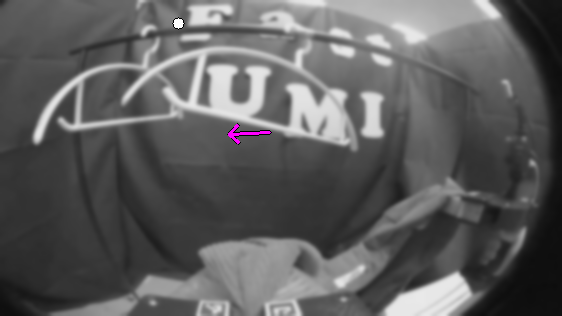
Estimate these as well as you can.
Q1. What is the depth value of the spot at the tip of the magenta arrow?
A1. 98.7 centimetres.

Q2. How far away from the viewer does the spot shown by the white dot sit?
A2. 86.8 centimetres.

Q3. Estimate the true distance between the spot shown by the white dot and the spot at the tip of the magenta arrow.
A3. 87.7 centimetres.

